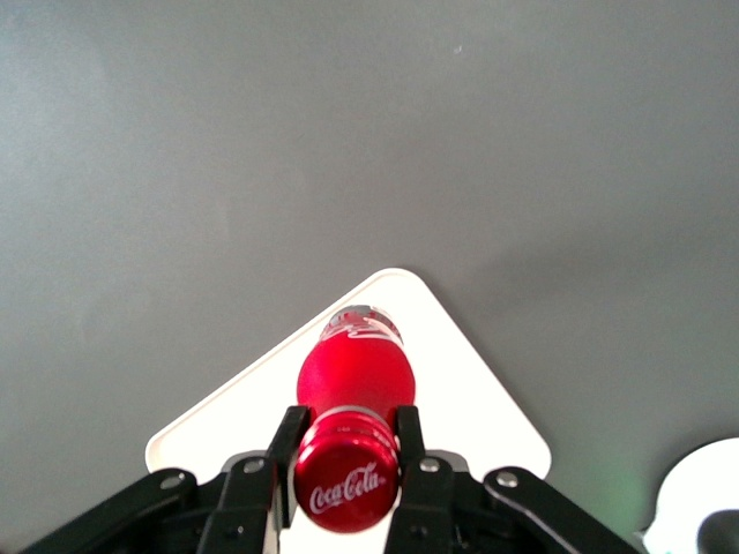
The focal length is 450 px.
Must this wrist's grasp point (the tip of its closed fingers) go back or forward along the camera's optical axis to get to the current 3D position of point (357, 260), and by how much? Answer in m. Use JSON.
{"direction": "forward", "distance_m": 0.283}

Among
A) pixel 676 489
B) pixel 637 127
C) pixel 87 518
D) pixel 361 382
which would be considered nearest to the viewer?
pixel 87 518

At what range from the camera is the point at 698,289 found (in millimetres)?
407

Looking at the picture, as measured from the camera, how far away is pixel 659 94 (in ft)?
1.244

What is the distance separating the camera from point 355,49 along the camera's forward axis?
1.310 feet

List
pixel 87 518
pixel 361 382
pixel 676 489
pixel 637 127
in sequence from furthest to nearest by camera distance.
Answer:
pixel 676 489
pixel 637 127
pixel 361 382
pixel 87 518

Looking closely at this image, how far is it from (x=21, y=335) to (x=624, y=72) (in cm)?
67.2

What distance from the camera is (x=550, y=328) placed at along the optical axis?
1.405 feet

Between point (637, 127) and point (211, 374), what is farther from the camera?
point (211, 374)

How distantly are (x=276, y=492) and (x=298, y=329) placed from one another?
349 mm

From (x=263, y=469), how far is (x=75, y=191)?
0.467m

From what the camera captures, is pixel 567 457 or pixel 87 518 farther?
pixel 567 457

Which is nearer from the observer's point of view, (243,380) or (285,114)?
(285,114)

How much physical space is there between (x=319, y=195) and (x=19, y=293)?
0.360 m

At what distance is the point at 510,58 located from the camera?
386 mm

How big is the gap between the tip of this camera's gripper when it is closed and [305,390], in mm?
21

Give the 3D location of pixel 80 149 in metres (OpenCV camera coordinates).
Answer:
(-0.299, -0.131, 0.448)

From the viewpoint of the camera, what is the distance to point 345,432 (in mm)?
119

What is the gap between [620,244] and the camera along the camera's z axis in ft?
1.332

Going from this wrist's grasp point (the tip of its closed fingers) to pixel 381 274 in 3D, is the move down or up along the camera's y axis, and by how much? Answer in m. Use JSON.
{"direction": "up", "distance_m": 0.057}

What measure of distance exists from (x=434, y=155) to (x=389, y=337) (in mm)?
263

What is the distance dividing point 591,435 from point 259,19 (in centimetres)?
51.3

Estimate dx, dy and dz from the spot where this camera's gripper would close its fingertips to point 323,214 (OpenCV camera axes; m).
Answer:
(-0.040, -0.115, 0.277)

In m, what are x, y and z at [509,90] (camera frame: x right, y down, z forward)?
(0.119, -0.166, 0.392)

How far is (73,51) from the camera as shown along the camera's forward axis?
1.409 feet

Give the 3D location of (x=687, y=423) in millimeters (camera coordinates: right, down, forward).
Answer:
(307, 143, 432)

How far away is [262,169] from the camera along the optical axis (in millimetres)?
431
